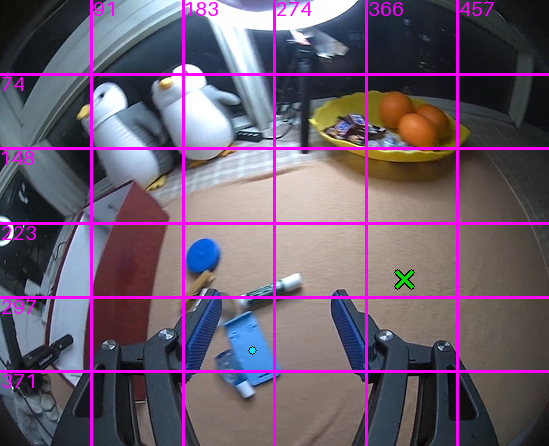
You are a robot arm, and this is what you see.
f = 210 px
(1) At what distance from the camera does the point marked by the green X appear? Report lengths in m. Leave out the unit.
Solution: 0.204
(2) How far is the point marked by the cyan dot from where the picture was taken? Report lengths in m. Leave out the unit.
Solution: 0.203
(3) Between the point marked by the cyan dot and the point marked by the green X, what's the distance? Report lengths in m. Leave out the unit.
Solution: 0.184
